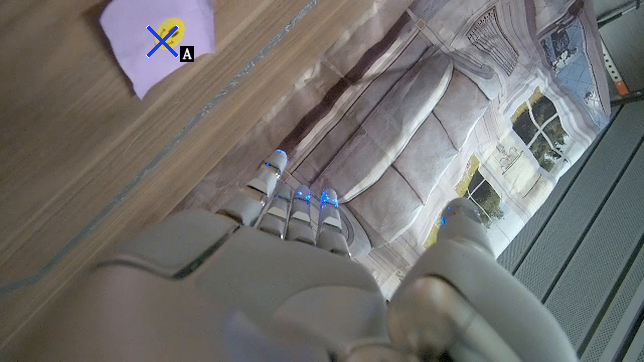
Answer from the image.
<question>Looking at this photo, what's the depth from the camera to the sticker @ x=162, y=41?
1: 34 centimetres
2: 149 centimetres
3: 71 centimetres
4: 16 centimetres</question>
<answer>4</answer>
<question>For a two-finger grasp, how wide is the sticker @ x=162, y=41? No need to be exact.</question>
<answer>2 centimetres</answer>
